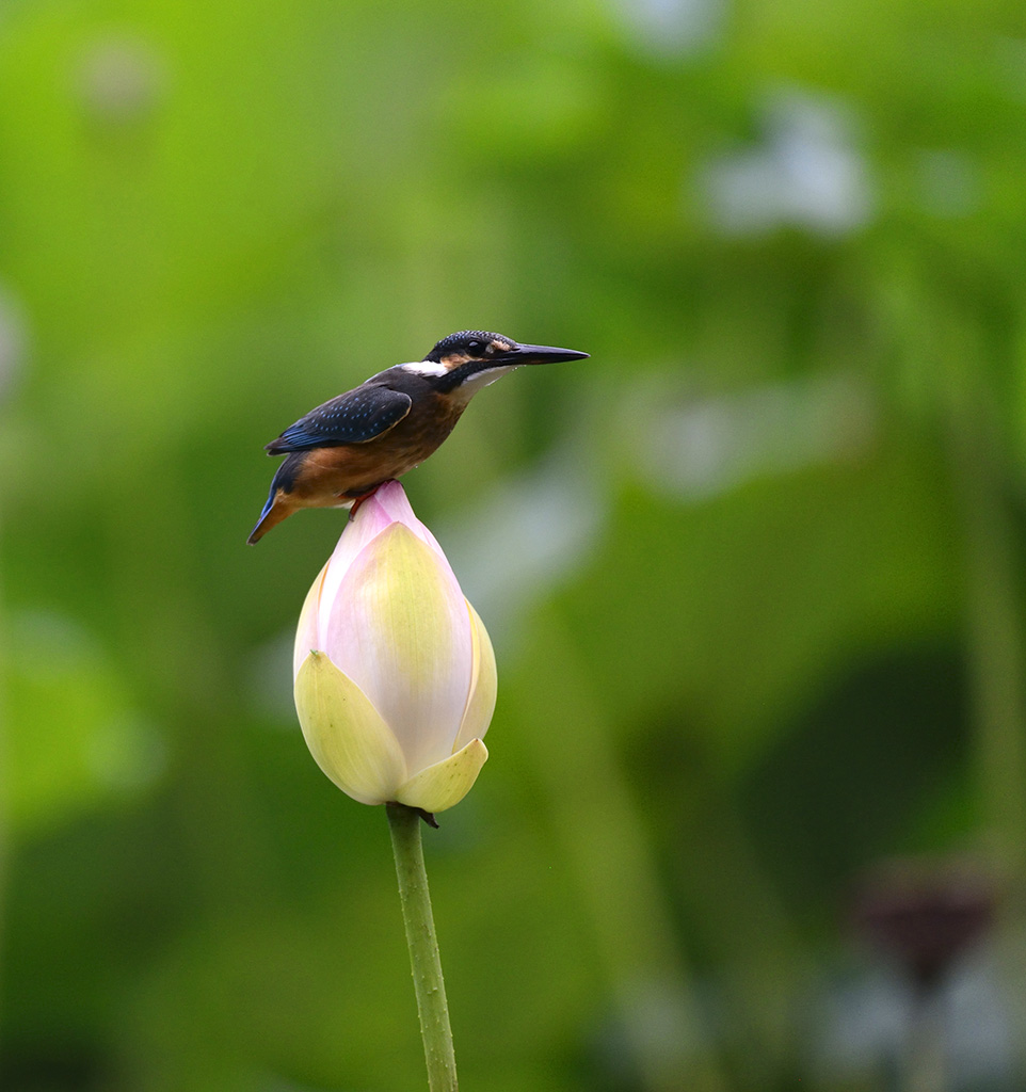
1. Give me the range from the camera to the kingfisher. Tell me briefly.
Approximately 76.6 cm.
2. Give me the range from the camera to the dark blurred seed pod. Tell me briefly.
Approximately 137.0 cm.
3. Give me the range from the camera to the lotus bud. Tell me briefly.
Approximately 73.1 cm.
4. Give me the range from the camera to pixel (429, 638). Tell me briefly.
Approximately 73.0 cm.
5. Give me the range from the camera to pixel (316, 667). Tell me briefly.
Approximately 73.4 cm.
